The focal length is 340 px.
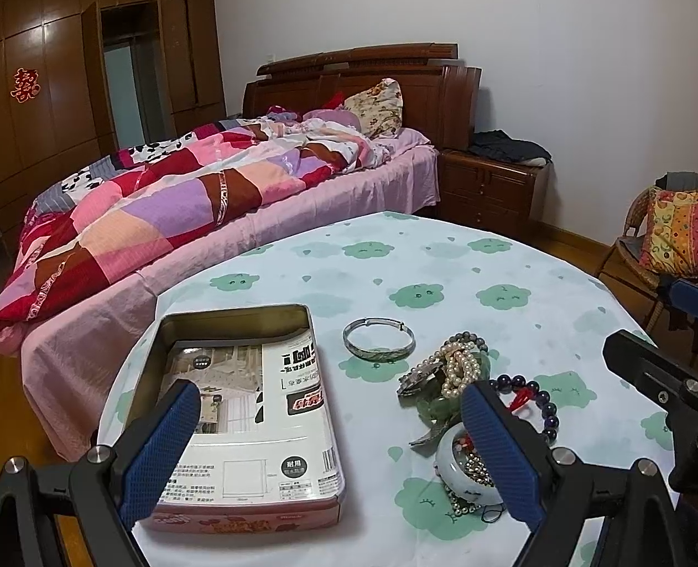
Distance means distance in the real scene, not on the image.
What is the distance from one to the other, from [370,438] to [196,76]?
3.673 meters

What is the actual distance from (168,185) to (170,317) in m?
0.873

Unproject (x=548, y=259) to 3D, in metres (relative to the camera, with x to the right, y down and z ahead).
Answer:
(0.293, -0.036, 0.437)

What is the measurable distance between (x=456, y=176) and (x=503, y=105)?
0.554 meters

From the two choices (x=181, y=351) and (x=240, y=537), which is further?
(x=181, y=351)

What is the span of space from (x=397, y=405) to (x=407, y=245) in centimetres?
26.8

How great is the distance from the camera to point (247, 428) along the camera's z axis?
24.7 cm

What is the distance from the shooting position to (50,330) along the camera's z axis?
1.878 ft

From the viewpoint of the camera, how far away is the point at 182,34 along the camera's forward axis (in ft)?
7.780

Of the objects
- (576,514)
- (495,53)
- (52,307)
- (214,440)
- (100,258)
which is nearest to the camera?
(576,514)

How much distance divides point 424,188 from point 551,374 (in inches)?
56.98

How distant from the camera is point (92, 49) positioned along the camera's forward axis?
5.666ft

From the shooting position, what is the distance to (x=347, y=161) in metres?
1.354

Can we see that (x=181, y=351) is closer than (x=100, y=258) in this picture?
Yes

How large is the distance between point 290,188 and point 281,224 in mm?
175

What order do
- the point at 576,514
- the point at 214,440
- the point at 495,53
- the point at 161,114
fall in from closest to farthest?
1. the point at 576,514
2. the point at 214,440
3. the point at 495,53
4. the point at 161,114

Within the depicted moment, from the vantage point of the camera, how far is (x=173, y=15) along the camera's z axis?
7.210 feet

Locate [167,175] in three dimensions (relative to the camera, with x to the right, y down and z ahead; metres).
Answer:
(-0.641, -0.390, 1.044)

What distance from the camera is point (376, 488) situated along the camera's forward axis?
207 mm

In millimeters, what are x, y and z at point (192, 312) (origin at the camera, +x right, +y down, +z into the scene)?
(-153, 29, 309)

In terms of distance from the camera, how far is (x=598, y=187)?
4.690ft

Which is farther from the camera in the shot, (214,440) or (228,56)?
(228,56)

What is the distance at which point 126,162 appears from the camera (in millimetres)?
1601
